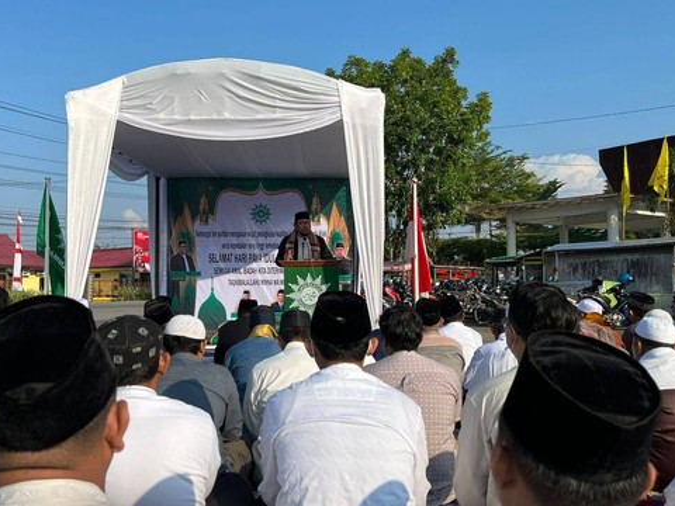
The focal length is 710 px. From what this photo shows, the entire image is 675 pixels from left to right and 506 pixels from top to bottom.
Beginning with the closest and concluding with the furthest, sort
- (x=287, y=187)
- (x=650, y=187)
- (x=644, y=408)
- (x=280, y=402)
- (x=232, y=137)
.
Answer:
1. (x=644, y=408)
2. (x=280, y=402)
3. (x=232, y=137)
4. (x=287, y=187)
5. (x=650, y=187)

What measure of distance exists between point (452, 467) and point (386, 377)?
54 centimetres

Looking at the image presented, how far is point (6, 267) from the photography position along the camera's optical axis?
137 feet

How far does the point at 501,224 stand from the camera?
138 ft

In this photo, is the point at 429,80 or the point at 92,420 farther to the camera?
the point at 429,80

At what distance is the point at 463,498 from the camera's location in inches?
102

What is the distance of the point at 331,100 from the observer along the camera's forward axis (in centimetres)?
713

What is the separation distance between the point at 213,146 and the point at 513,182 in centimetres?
3081

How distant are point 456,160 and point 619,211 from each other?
9635mm

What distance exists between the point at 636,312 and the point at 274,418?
490 cm

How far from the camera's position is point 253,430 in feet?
14.0

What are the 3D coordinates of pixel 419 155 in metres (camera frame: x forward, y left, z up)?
(17.36, -1.98, 2.37)

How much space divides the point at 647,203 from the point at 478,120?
9.39 m

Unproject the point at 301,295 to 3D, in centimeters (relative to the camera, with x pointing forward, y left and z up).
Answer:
(833, 42, -50)

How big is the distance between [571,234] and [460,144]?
2261 cm

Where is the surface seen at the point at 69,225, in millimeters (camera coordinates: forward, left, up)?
(6758, 2588, 265)

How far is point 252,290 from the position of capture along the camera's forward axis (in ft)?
36.1

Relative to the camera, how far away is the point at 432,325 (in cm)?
578

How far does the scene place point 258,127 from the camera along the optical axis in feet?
23.9

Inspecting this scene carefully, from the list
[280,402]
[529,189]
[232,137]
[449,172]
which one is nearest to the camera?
[280,402]

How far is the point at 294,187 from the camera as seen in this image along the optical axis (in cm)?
1090

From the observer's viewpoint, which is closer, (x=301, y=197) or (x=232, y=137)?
(x=232, y=137)
